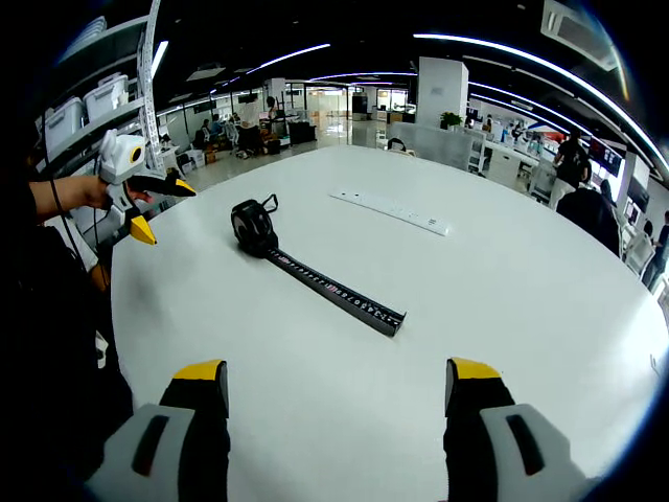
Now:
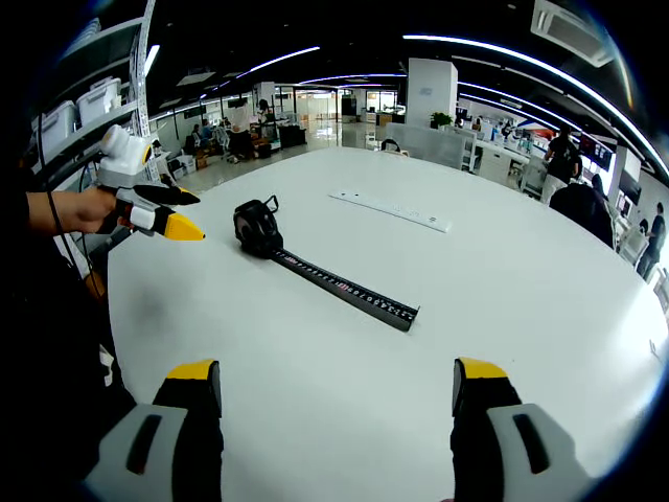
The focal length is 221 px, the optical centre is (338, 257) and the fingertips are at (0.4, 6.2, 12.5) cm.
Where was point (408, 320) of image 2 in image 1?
[393, 325]
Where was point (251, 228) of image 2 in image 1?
[246, 228]
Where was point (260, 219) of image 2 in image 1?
[255, 218]
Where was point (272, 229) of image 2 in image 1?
[266, 229]
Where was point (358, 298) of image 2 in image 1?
[345, 301]
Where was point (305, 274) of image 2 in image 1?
[297, 274]
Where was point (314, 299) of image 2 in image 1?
[304, 301]
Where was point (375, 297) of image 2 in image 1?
[363, 300]
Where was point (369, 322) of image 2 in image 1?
[357, 326]
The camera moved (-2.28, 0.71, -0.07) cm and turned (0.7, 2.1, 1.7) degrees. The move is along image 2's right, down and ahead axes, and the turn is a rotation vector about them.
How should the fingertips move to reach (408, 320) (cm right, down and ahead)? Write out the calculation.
Same point in image 1: (393, 325)
Lens distortion: small
Without the rotation = (393, 325) rotated by (-0.7, -2.1, -1.7) degrees = (387, 326)
Parallax in x = 387 − 408 = -21 px
Pixels from centre = 387 − 338 = 49 px
Depth = (focal length × move right − pixels from centre × move ahead) / parallax = (221 × (-2.28) − 49 × (-0.07)) / (-21) = (-503.88 − (-3.43)) / (-21) = -500.45 / (-21) = 23.8 cm
Right of the camera ≈ 8.0 cm
Down from the camera ≈ 7.2 cm
Offset = (right, down, depth) − fingertips = (8.0, 7.2, 23.8) − (0.4, 6.2, 12.5) = (7.6, 1.0, 11.3) cm
Would closing now pinch that exact spot? no
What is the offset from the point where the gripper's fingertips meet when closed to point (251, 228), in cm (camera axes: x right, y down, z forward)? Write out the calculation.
Same point in image 1: (246, 228)
Lens distortion: too large to triangulate
Depth by eye ≈ 32.6 cm
Right of the camera ≈ -13.6 cm
Down from the camera ≈ -4.5 cm
Offset = (right, down, depth) − fingertips = (-13.6, -4.5, 32.6) − (0.4, 6.2, 12.5) = (-14.0, -10.7, 20.1) cm
Would closing now pinch that exact spot? no
